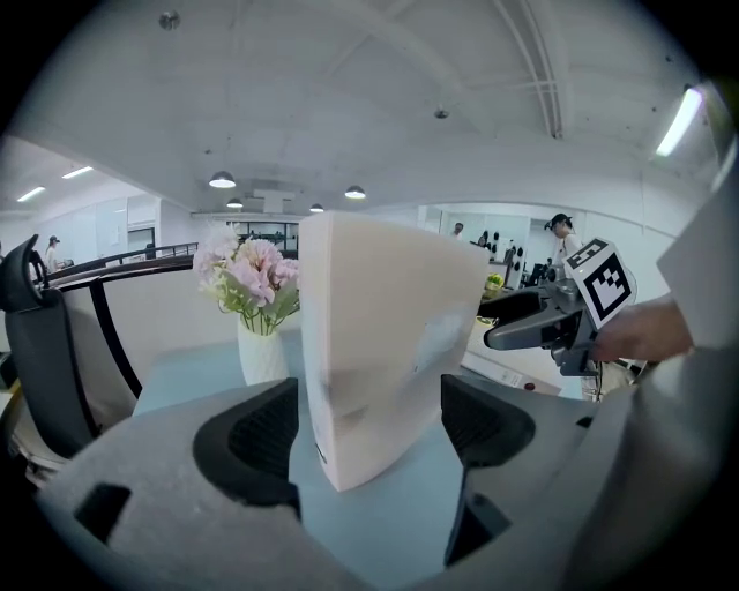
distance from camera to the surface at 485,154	2.45 m
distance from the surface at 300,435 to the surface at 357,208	6.85 m
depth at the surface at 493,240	4.26 m
